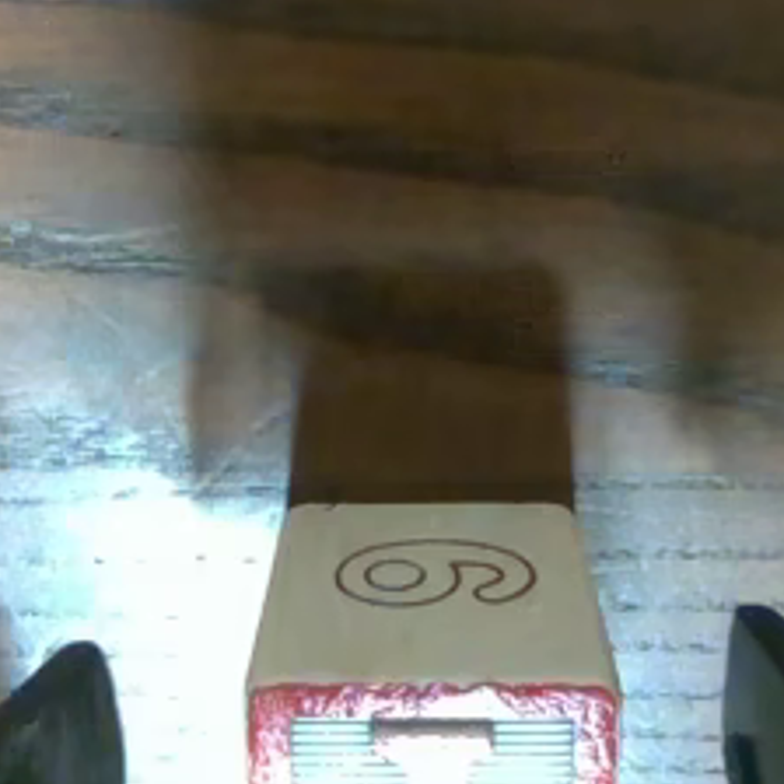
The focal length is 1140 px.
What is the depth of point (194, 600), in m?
0.121
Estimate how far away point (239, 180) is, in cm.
10.7
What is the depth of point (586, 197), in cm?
10.7
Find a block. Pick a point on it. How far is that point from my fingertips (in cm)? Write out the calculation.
Where the fingertips would meet: pixel (389, 731), depth: about 9.5 cm
Block: pixel (428, 673), depth: about 8.9 cm
Forward = object depth - fingertip depth = 8.9 - 9.5 = -0.6 cm
Right of the fingertips: about 0.3 cm
Down from the fingertips: about -0.7 cm
Total distance = sqrt(forward^2 + right^2 + down^2) = sqrt((-0.6)^2 + 0.3^2 + (-0.7)^2) = 1.0 cm
